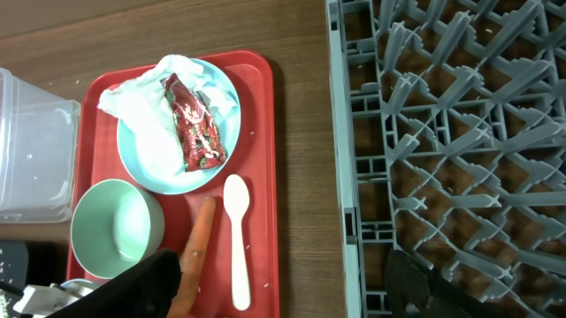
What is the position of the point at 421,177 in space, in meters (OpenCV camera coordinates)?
(0.152, 0.021, 0.308)

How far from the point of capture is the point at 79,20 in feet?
1.587

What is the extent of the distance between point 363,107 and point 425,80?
7.5 cm

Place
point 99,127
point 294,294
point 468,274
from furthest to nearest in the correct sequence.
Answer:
1. point 99,127
2. point 294,294
3. point 468,274

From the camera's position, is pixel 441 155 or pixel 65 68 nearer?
pixel 441 155

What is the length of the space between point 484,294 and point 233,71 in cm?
38.2

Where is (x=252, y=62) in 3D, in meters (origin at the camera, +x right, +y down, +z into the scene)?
(-0.037, -0.128, 0.382)

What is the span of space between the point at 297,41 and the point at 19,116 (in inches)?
14.42

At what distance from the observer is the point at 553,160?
10.80 inches

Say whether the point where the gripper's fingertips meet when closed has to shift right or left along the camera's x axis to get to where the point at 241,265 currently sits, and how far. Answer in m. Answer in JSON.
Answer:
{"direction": "left", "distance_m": 0.045}

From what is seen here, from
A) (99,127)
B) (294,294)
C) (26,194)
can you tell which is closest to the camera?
(294,294)

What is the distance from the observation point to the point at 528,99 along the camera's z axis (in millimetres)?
288

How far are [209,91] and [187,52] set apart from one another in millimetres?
95

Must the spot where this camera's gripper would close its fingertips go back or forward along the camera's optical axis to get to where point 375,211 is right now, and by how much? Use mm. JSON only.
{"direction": "forward", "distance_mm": 222}

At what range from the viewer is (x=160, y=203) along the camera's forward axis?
1.269 ft

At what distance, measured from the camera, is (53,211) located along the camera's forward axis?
1.389ft

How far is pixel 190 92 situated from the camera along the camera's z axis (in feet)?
1.211

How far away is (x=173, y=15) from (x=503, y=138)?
46.3 cm

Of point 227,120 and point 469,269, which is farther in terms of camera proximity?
point 227,120

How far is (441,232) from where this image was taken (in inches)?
10.93

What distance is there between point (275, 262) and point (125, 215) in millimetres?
226

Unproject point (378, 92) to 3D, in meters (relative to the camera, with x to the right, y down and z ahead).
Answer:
(0.112, -0.075, 0.327)

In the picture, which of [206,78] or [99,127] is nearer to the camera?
[206,78]

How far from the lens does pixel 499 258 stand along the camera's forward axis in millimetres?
283

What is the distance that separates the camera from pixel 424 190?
306 mm

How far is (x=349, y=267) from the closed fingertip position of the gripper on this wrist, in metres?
0.152

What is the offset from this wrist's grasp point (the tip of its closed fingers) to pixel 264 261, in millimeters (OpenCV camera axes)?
(-18, 87, 245)
